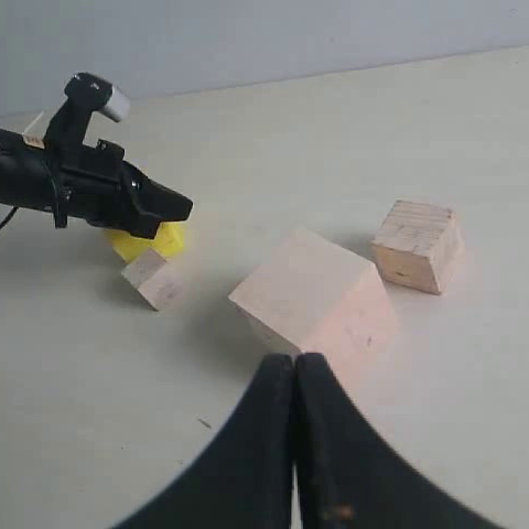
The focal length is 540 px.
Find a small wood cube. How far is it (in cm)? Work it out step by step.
Location: (417, 245)
Edge pixels: (405, 285), (429, 205)
Size in the image = sqrt((429 - 405)**2 + (285 - 205)**2) = 84 px
Actual size ~ 6.6 cm
Depth = focal length * actual size / size in the image = 540 * 6.6 / 84 = 42.4 cm
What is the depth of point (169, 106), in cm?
81.2
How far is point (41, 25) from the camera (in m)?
0.81
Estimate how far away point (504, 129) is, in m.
0.52
